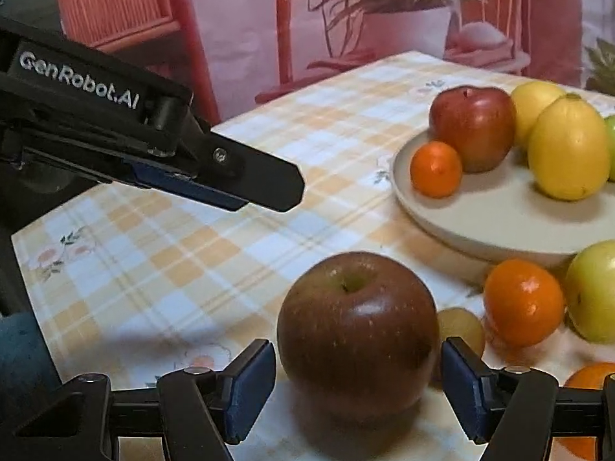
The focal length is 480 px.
A person stands opposite the camera, facing it. Is 'reach left from the lemon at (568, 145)' the right advice for getting the red-yellow apple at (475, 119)? -> no
Which edge should a side-to-side scan start from, right or left, if the lemon is meant to come after the red-yellow apple? -> left
